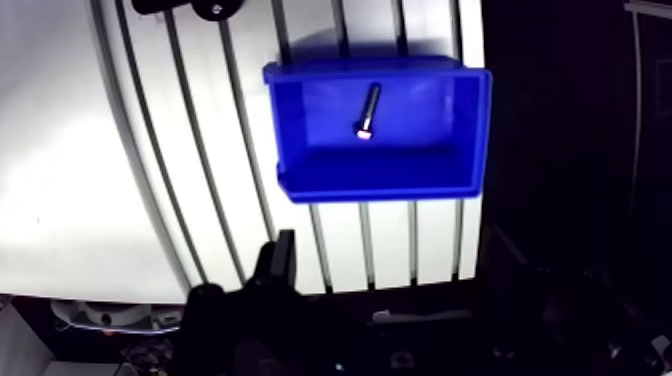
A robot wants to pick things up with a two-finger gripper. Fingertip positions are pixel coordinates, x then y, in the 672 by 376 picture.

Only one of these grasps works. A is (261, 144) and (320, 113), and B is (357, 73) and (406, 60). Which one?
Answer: A

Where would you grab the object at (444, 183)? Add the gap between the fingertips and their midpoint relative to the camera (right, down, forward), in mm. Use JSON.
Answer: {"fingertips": [[380, 91], [383, 41]], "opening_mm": 39, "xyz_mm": [46, -95, 277]}

